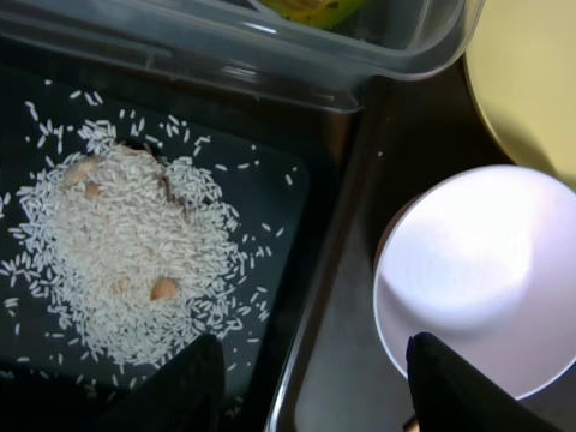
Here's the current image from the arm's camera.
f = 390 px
In the wrist view, the vertical jog that puts the tool tip in line with the black tray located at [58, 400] is 0.117 meters down.
The lateral offset of the bowl located at [492, 275] from the gripper fingertips is 0.109 meters right.
Laterally, the black tray lies away from the gripper tips by 0.143 meters left.
